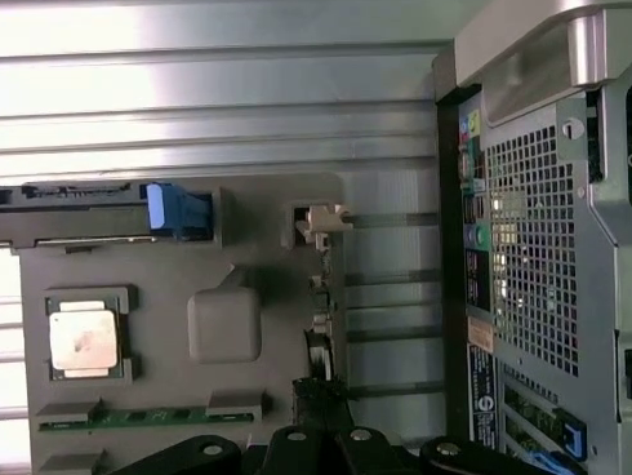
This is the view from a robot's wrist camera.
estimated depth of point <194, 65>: 344 millimetres
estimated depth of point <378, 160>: 356 millimetres
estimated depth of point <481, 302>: 321 millimetres
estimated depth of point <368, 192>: 356 millimetres
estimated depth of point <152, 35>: 342 millimetres
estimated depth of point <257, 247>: 345 millimetres
